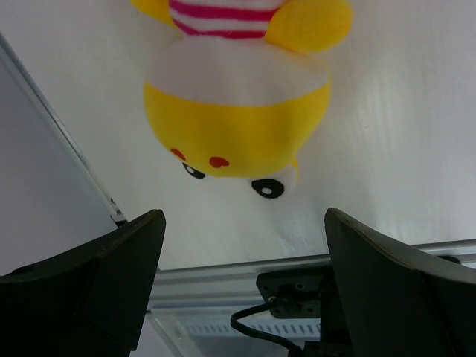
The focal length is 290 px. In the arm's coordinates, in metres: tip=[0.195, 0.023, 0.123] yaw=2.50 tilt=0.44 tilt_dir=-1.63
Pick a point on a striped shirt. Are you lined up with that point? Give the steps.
Striped shirt: pixel (230, 18)
Where the gripper would land: (261, 177)
Gap right in the image ≈ -0.018 m
Gap up in the image ≈ 0.089 m
Image right, in the arm's axes = (cos(yaw), sin(yaw)) = (cos(2.50), sin(2.50)) = (-0.801, 0.598)
Image up, in the arm's axes = (-sin(yaw), cos(yaw)) = (-0.598, -0.801)
Move = gap right · image right + gap up · image up = -0.018 · (-0.801, 0.598) + 0.089 · (-0.598, -0.801) = (-0.039, -0.082) m
Target = tip + move = (0.195, 0.023) + (-0.039, -0.082) = (0.156, -0.059) m
Length of the move = √((-0.039)² + (-0.082)²) = 0.091 m
Lined up (within 0.02 m)? 0.091 ≥ 0.02, so no
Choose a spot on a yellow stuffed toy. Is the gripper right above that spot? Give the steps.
Yellow stuffed toy: pixel (236, 94)
Where the gripper would land: (261, 177)
Gap right in the image ≈ -0.011 m
Gap up in the image ≈ 0.054 m
Image right, in the arm's axes = (cos(yaw), sin(yaw)) = (cos(2.50), sin(2.50)) = (-0.801, 0.598)
Image up, in the arm's axes = (-sin(yaw), cos(yaw)) = (-0.598, -0.801)
Move = gap right · image right + gap up · image up = -0.011 · (-0.801, 0.598) + 0.054 · (-0.598, -0.801) = (-0.023, -0.050) m
Target = tip + move = (0.195, 0.023) + (-0.023, -0.050) = (0.172, -0.027) m
Length of the move = √((-0.023)² + (-0.050)²) = 0.055 m
Lined up (within 0.02 m)? 0.055 ≥ 0.02, so no
